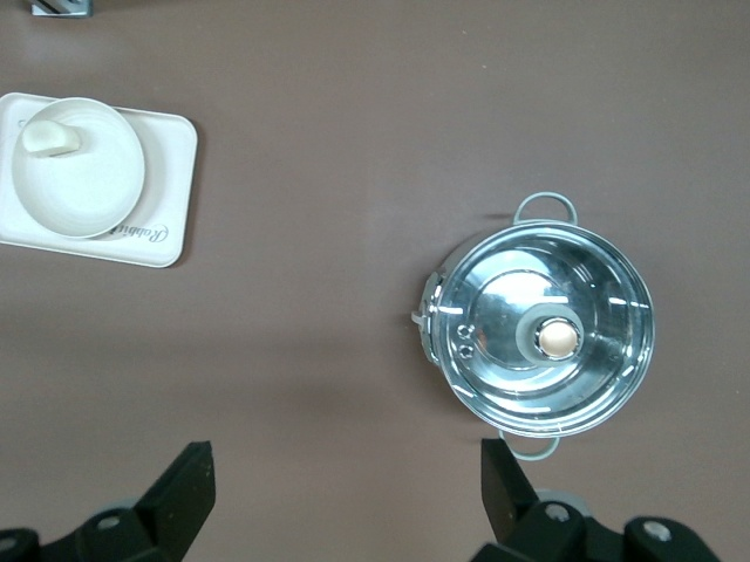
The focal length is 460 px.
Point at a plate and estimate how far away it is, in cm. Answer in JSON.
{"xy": [79, 193], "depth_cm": 66.2}
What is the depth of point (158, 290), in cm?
66.6
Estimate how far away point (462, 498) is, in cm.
64.9
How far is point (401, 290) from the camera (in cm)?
64.3
